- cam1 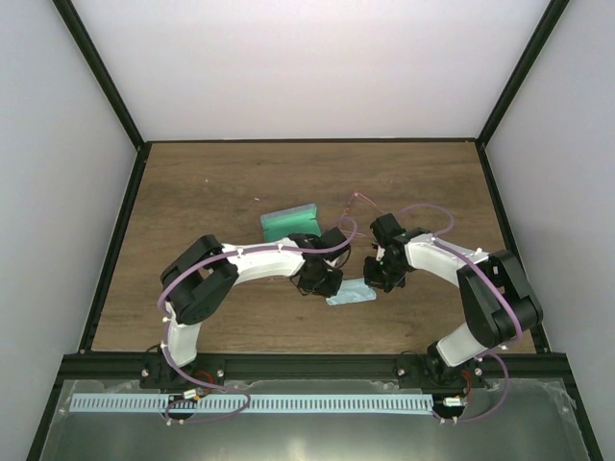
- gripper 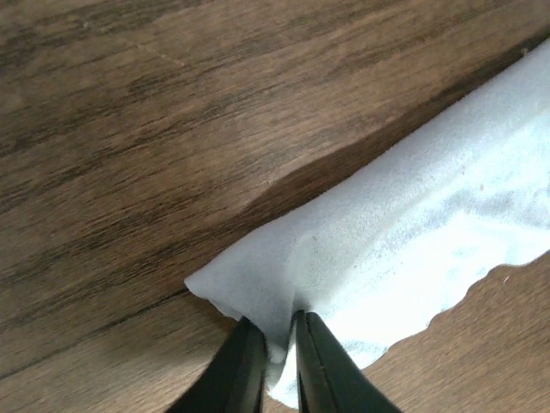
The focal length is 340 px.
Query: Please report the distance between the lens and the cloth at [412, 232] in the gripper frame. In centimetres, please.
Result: 9.5 centimetres.
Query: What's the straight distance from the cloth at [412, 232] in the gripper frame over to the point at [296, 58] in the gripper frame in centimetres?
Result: 5.6 centimetres.
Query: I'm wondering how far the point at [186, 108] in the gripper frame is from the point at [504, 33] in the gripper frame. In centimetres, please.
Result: 8.4 centimetres.
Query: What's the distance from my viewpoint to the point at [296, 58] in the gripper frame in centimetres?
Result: 7.5 centimetres.
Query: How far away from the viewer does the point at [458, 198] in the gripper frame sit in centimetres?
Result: 9.5 centimetres.
